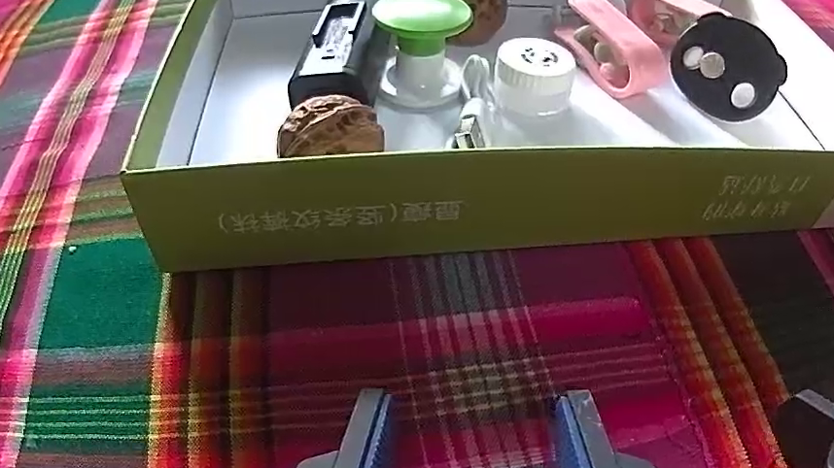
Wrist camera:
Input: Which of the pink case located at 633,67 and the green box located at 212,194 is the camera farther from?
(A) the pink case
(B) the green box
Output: A
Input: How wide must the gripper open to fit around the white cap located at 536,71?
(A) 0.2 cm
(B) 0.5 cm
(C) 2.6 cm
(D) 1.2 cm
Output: C
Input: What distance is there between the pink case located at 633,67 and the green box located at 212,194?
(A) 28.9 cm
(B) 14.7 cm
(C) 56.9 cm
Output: B
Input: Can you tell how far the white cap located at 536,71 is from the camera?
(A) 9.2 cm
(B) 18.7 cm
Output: B
